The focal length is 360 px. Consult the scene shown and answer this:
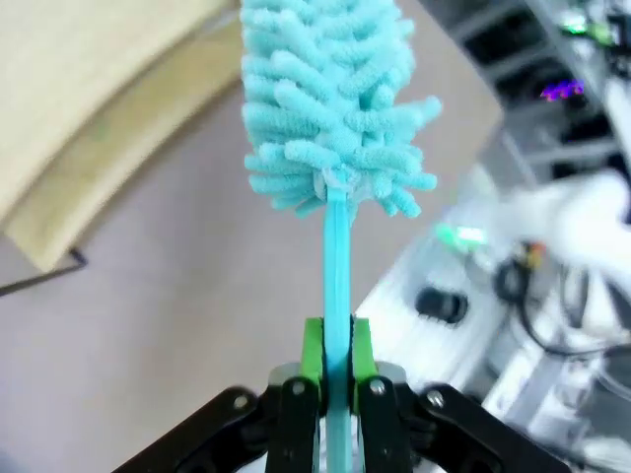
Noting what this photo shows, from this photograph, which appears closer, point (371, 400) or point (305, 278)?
point (371, 400)

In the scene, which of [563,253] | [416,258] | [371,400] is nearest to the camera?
[371,400]

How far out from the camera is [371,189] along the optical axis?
0.431ft

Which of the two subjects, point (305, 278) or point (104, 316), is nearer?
point (104, 316)

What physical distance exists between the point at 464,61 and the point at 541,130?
56.73 inches

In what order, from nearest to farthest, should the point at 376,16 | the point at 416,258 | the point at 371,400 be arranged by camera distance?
the point at 371,400
the point at 376,16
the point at 416,258

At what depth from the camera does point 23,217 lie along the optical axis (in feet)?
0.92

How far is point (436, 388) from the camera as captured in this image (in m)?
0.10

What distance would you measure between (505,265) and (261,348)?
716 millimetres

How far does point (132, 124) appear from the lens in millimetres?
320

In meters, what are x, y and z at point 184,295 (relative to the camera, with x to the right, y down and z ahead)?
(-0.193, 0.078, 0.497)

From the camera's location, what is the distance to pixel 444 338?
852 millimetres

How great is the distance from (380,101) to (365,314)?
68.1 centimetres

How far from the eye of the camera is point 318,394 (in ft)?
0.34

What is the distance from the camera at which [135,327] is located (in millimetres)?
470

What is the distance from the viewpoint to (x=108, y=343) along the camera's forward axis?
455 millimetres

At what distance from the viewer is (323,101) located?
0.12 metres

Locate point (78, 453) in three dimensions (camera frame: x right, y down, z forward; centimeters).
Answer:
(-40.1, 35.7, 42.7)

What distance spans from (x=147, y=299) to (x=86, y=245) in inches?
4.76

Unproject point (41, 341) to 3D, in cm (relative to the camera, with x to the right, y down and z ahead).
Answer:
(-41.8, 15.1, 41.4)

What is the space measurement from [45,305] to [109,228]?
161 mm

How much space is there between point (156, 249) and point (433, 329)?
0.67m
